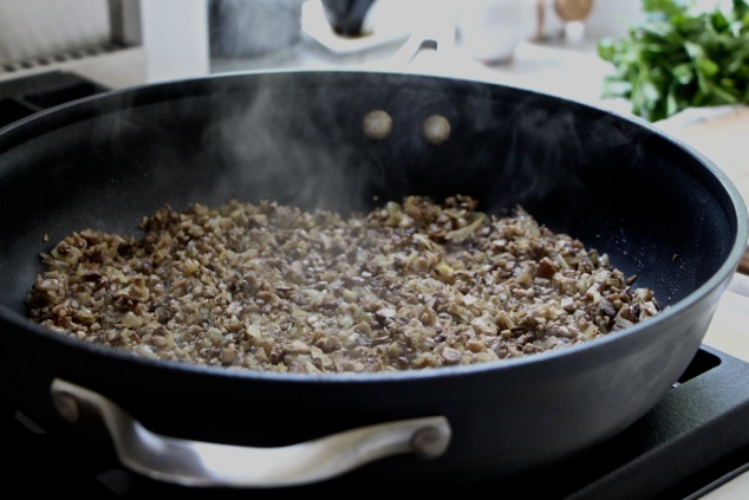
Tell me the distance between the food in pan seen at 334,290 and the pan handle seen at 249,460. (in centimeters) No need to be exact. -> 21
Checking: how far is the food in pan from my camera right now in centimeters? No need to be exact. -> 64
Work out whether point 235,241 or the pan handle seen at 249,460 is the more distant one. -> point 235,241
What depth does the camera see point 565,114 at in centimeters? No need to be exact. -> 67
